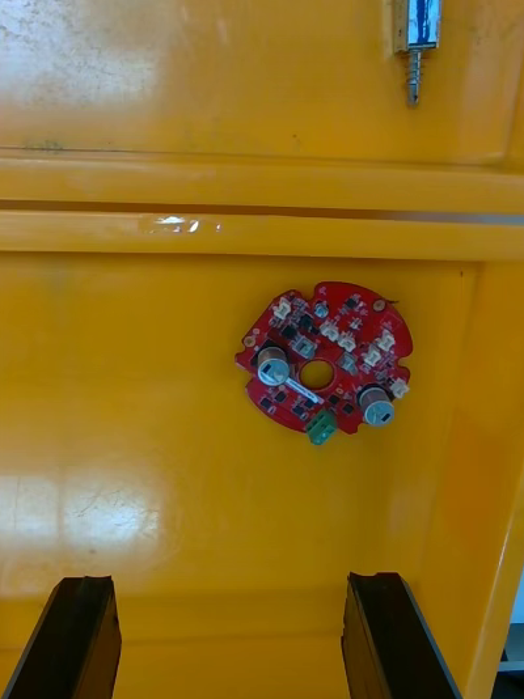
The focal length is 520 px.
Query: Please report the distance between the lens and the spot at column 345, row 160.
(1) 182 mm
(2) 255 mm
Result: 2
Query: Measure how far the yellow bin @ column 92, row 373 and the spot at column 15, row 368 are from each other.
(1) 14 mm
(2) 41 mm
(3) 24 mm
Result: 2
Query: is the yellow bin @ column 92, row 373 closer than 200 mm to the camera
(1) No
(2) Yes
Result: 1
